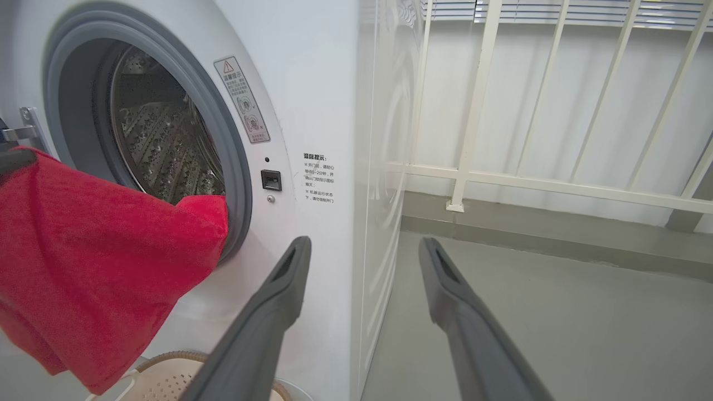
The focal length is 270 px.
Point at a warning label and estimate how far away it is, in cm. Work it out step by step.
Pixel: (229, 70)
Edges: (224, 59), (262, 141)
Span in pixels = sqrt((262 - 224)**2 + (141 - 59)**2) = 90 px
Actual span ~ 8.2 cm
Depth = focal length * actual span / span in pixels = 270 * 8.2 / 90 = 24.6 cm
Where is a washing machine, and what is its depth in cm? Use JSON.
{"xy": [236, 99], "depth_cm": 26.5}
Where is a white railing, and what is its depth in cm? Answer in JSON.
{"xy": [501, 180], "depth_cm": 101.7}
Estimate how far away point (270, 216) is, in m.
0.312
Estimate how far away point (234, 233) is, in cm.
33.8
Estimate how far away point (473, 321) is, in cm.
6.7
